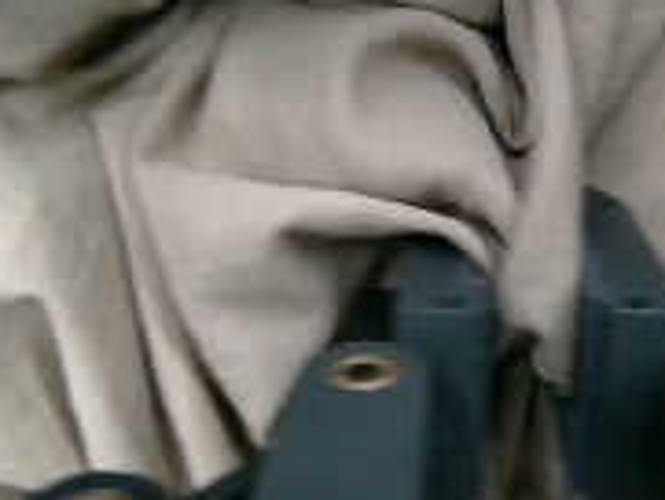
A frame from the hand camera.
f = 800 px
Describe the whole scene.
A crumpled, light tan cloth fills most of the view, lying in loose folds. Dark gripper parts reach in from the bottom and right, and a fold of the cloth hangs down between the two jaws. The picture is somewhat blurry.
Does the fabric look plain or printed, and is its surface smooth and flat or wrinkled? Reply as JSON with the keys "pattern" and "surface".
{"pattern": "plain", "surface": "wrinkled"}
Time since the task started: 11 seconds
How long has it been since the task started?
It has been 11 seconds since the task started.
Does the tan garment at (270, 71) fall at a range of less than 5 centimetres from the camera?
no
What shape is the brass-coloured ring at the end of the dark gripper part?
Round, with a hole in the middle
